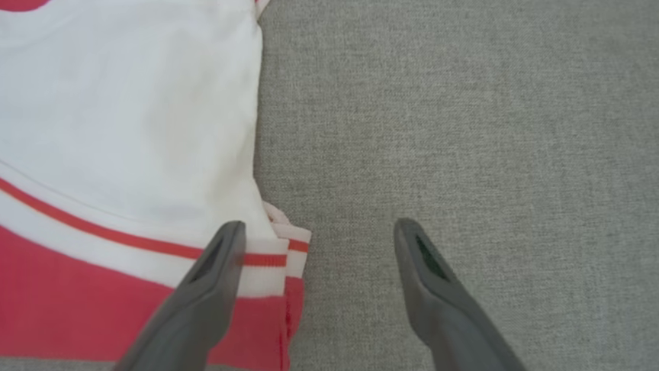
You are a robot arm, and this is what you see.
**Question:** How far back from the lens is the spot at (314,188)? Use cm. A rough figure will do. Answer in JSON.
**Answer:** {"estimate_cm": 15}

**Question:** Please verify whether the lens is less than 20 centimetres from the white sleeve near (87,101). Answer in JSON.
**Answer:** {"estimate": true}

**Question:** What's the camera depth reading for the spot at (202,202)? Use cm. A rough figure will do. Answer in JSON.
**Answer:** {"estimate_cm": 13}

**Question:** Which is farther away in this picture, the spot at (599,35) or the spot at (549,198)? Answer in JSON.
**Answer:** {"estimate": "spot at (599,35)"}

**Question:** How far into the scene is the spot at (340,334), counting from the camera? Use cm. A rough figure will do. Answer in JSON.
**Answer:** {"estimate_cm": 14}

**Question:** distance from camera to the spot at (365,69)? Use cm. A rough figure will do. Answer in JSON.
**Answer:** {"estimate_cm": 17}

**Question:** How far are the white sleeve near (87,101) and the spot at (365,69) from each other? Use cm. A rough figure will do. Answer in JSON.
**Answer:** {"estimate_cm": 11}

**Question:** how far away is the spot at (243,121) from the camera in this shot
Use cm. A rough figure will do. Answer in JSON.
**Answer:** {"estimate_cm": 15}

